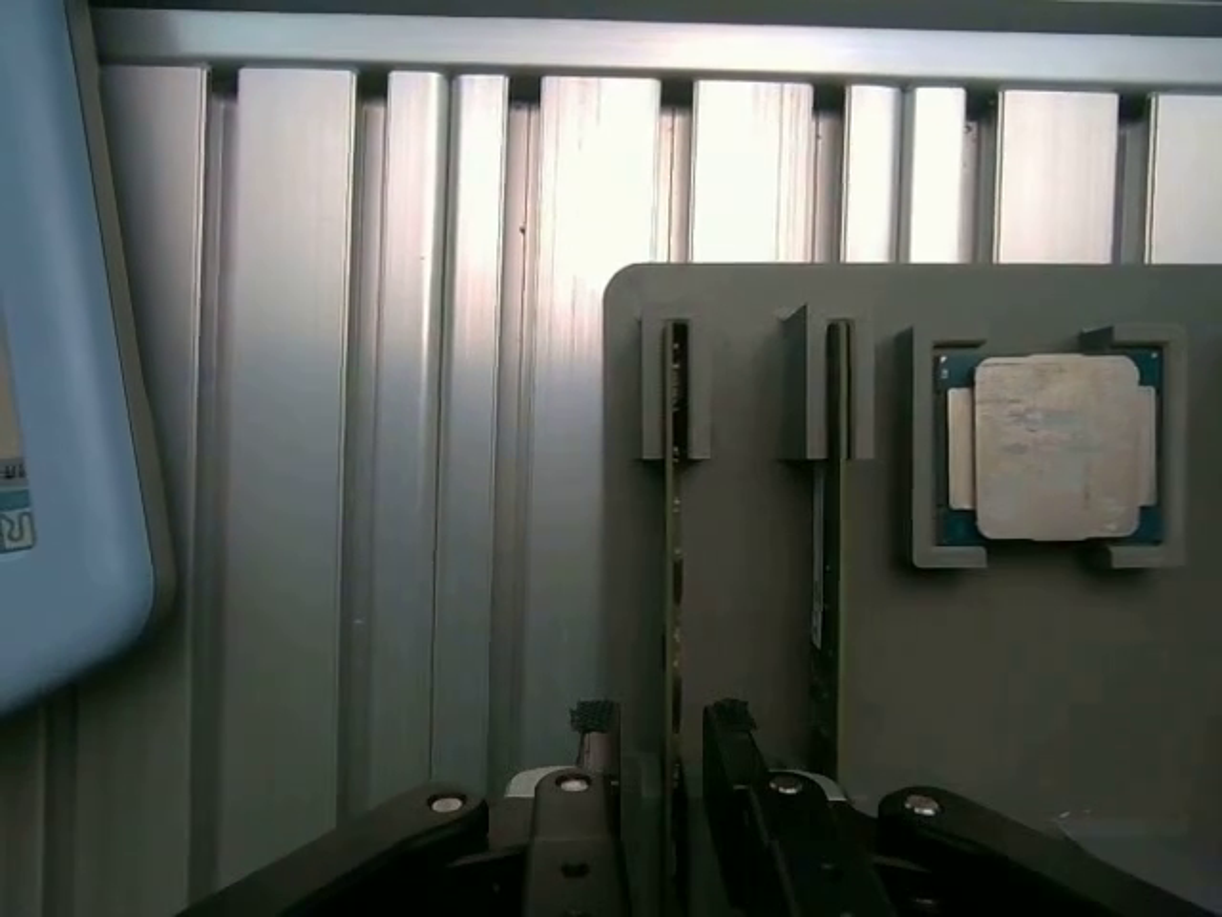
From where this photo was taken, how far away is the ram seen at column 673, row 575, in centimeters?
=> 16.9 cm.
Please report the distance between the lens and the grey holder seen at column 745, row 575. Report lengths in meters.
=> 0.188 m.
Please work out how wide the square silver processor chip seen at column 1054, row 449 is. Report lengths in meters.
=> 0.043 m.
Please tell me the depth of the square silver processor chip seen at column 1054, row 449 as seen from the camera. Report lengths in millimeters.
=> 174 mm.
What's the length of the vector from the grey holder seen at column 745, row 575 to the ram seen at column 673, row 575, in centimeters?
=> 2.8 cm.
